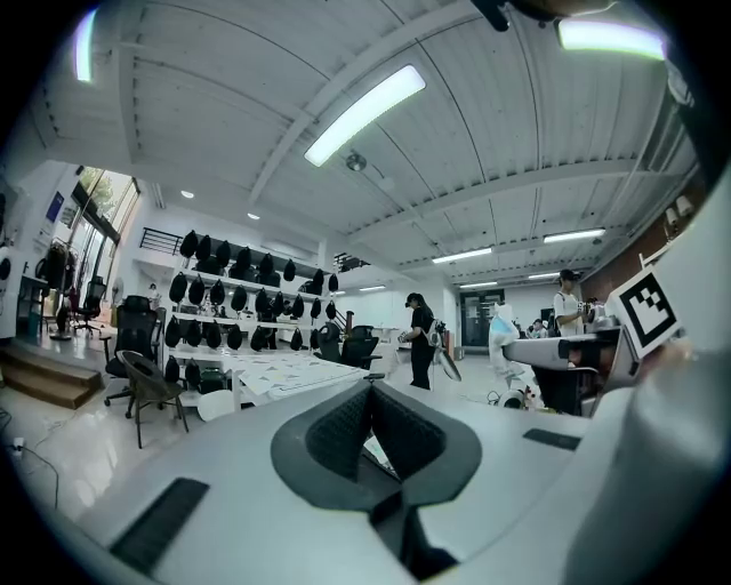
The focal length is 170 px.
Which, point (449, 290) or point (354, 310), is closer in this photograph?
point (449, 290)

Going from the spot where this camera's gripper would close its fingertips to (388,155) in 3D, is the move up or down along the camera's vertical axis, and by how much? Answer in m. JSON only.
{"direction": "up", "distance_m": 1.637}

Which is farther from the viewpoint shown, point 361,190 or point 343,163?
point 361,190

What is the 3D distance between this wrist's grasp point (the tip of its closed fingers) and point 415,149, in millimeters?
2211

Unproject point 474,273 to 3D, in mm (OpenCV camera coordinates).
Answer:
(3211, -689, 4780)

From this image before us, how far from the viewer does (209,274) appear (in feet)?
4.48

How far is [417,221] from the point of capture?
277.8cm

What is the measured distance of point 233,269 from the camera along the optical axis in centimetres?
167.0

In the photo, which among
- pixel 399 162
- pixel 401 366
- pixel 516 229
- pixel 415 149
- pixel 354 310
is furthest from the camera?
pixel 354 310

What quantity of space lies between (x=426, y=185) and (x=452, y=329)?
163.72 inches

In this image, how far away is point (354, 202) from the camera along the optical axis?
8.203 feet

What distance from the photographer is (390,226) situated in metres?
2.78

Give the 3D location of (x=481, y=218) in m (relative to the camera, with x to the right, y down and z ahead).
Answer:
(1.930, -1.333, 2.529)

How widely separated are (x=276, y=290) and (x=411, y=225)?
2.47 metres

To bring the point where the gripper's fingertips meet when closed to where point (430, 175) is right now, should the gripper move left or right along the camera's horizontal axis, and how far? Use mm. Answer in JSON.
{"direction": "right", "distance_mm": 758}

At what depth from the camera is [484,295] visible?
16.076 feet

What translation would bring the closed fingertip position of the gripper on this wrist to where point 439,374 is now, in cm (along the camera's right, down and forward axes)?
(153.7, 166.6, 337.1)

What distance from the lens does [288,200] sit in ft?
7.89

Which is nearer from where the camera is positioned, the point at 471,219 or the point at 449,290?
the point at 471,219

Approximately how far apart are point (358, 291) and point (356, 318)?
0.94 metres

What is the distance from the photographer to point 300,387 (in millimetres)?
651

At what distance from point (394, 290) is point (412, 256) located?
137.9 cm

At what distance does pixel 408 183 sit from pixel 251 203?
7.511 ft

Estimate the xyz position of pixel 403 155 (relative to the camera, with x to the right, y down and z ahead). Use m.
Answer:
(0.391, -1.578, 1.615)

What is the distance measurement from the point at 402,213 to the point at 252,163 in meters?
2.26

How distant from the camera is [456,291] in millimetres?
5192

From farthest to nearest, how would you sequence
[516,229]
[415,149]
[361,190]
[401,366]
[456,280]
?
[456,280] → [401,366] → [516,229] → [361,190] → [415,149]
